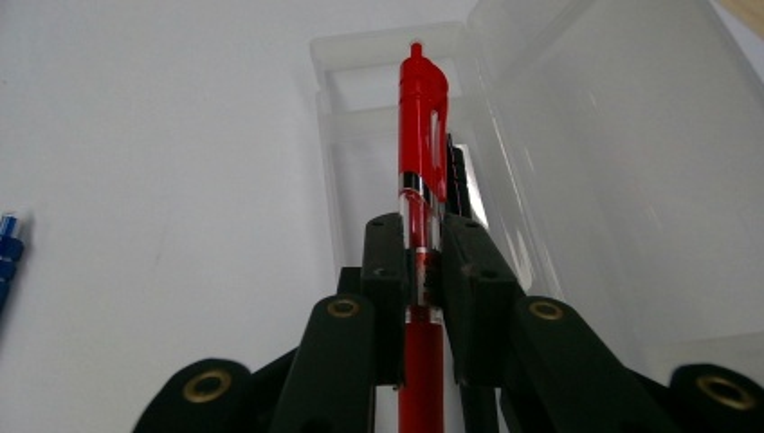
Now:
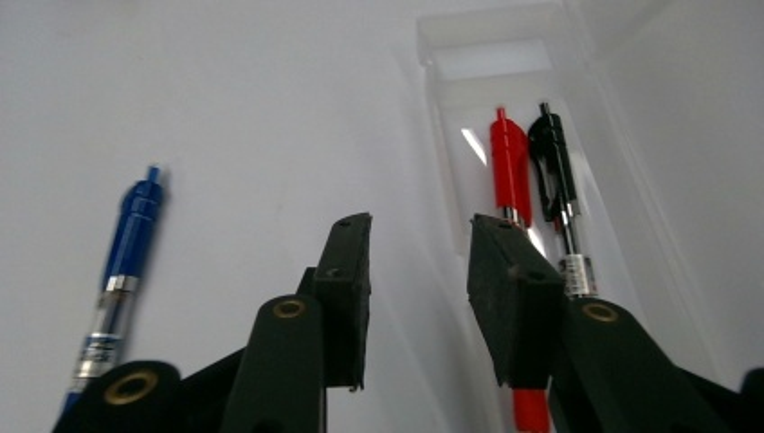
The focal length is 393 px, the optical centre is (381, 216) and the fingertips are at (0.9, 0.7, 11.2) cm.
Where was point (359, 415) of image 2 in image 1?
out of view
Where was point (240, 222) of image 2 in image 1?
[113, 276]
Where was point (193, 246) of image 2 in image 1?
[57, 305]
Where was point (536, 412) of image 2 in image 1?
out of view
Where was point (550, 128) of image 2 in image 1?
[451, 164]
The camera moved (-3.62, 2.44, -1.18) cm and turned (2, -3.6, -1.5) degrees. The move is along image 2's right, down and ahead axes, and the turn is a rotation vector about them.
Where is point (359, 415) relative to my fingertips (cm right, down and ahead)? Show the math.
Match in image 1: out of view, so can't triangulate
Depth ≈ 14.1 cm
Right of the camera = (x - centre x) * depth / focal length = (359 - 381) * 14.1 / 393 = -0.8 cm
Down from the camera = (y - centre y) * depth / focal length = (415 - 216) * 14.1 / 393 = 7.1 cm
Offset = (right, down, depth) - fingertips = (-0.8, 7.1, 14.1) - (0.9, 0.7, 11.2) = (-1.7, 6.4, 2.9) cm
Between the fingers? no
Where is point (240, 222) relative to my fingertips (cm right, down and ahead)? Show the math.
Match in image 1: (113, 276)
Lens distortion: small
With the camera's turn undone = (113, 276) rotated by (-2, 3.6, 1.5) degrees = (145, 281)
Shift in x = 145 - 240 = -95 px
Pixels from centre = 145 - 381 = -236 px
Depth = (focal length * move right - pixels from centre * move ahead) / shift = (393 * (-3.62) - (-236) * (-1.18)) / (-95) = (-1422.66 - 278.48) / (-95) = -1701.14 / (-95) = 17.9 cm
Right of the camera = (x - centre x) * depth / focal length = (240 - 381) * 17.9 / 393 = -6.4 cm
Down from the camera = (y - centre y) * depth / focal length = (222 - 216) * 17.9 / 393 = 0.3 cm
Offset = (right, down, depth) - fingertips = (-6.4, 0.3, 17.9) - (0.9, 0.7, 11.2) = (-7.3, -0.4, 6.7) cm
Between the fingers? no
